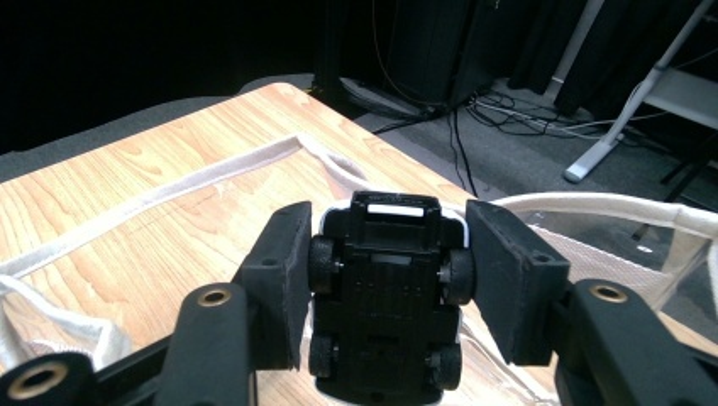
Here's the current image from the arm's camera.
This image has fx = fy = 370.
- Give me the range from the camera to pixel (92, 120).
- ~128.4 cm
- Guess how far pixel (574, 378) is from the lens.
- ~6.4 cm
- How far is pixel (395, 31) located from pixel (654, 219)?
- ~149.4 cm
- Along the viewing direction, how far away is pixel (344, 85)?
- ~166.0 cm
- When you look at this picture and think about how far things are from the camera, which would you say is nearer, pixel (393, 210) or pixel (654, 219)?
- Pixel (393, 210)
